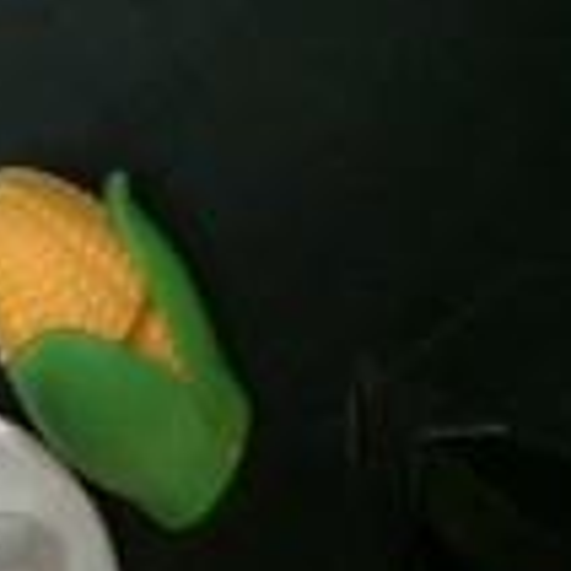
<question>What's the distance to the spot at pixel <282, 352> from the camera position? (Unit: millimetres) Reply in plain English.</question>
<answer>The estimated depth of the spot at pixel <282, 352> from the camera is 266 millimetres.</answer>
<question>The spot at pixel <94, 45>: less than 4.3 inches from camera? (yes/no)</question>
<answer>No.</answer>
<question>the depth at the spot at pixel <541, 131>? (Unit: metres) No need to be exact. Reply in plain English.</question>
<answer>In camera coordinates, the spot at pixel <541, 131> has a depth of 0.27 metres.</answer>
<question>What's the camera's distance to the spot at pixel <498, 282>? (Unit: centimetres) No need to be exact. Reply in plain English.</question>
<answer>Looking through the camera, the spot at pixel <498, 282> is about 27 centimetres away.</answer>
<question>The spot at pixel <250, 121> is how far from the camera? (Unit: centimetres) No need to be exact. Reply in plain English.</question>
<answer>The distance from the camera to the spot at pixel <250, 121> is 25 centimetres.</answer>
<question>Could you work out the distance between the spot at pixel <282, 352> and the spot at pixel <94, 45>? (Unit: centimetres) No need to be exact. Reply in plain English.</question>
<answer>The 3D distance between the spot at pixel <282, 352> and the spot at pixel <94, 45> comes to 9 centimetres.</answer>
